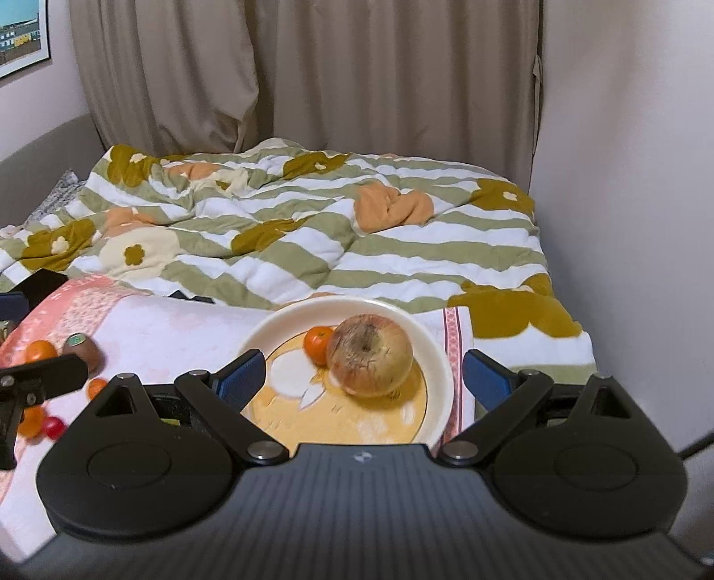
how far apart the spot at 387,141 and the kiwi @ 83,349
Answer in centimeters. Format: JSON
Answer:
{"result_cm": 128.9}
Give the depth of the wall @ 624,178 relative to the camera. Answer in centimeters. Format: JSON
Answer:
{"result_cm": 55.1}
Relative to the camera, is the striped floral quilt @ 312,232 nearer than the large russet apple @ 369,354? Format: JSON
Answer:
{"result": false}
Estimate the camera's range to the cream plate @ 439,356. Answer in centimeters. Format: JSON
Answer:
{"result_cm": 28.6}
How far is the small tangerine @ 317,343 from me, looking through this camera? Answer in centimeters. Format: JSON
Answer:
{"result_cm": 30.3}
How far away does the spot at 358,540 sit from the point where this was shot? Answer in centimeters. Format: JSON
Answer:
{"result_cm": 3.6}
What distance is the kiwi @ 83,349 from the camera at? Answer in centimeters. Format: JSON
Answer:
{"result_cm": 28.4}
